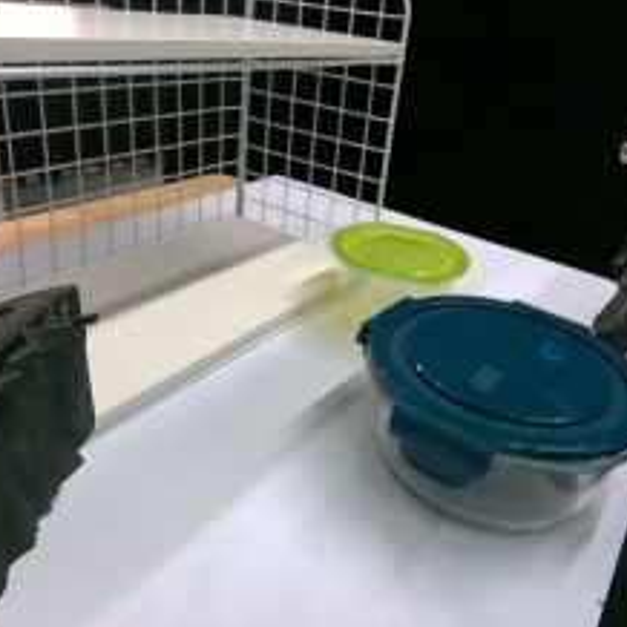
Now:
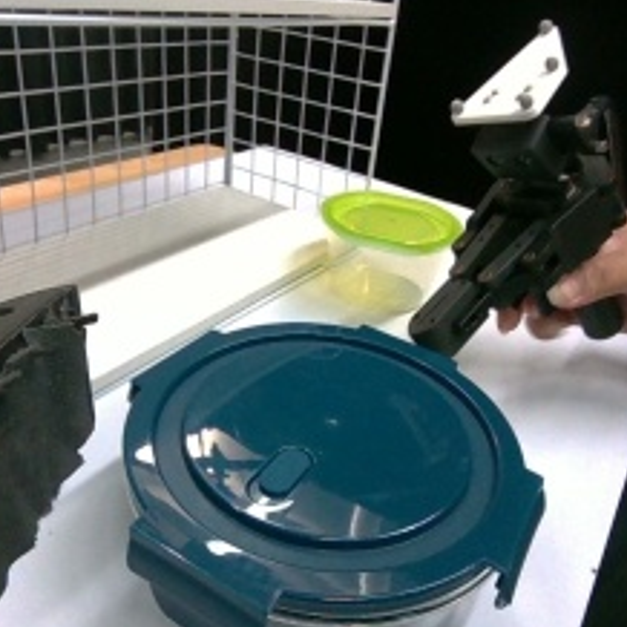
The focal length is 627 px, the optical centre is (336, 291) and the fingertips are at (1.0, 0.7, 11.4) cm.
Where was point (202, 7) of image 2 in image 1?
[216, 53]
